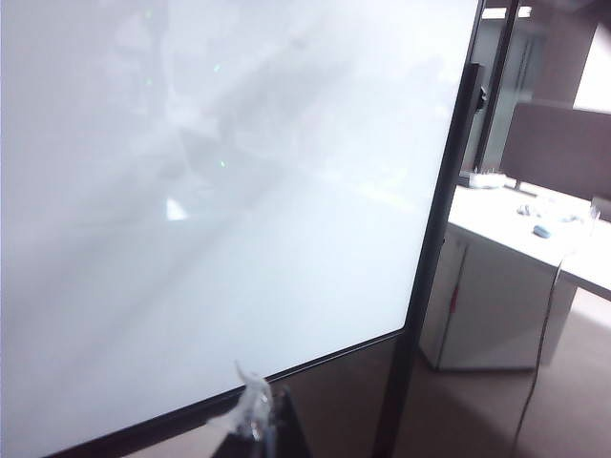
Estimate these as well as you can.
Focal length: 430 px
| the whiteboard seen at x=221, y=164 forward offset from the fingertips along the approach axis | 39 cm |
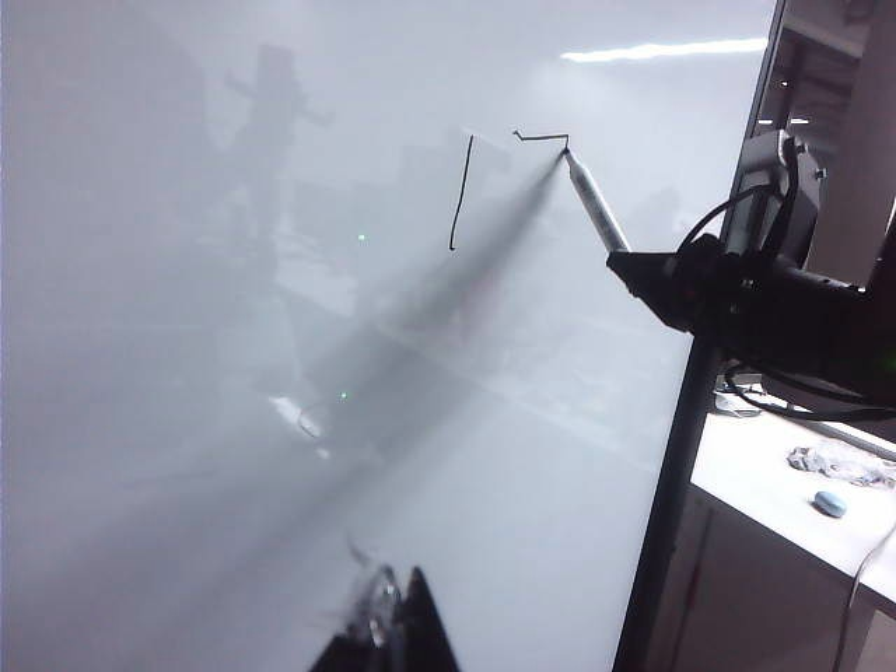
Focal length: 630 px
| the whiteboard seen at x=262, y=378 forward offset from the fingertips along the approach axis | 28 cm |
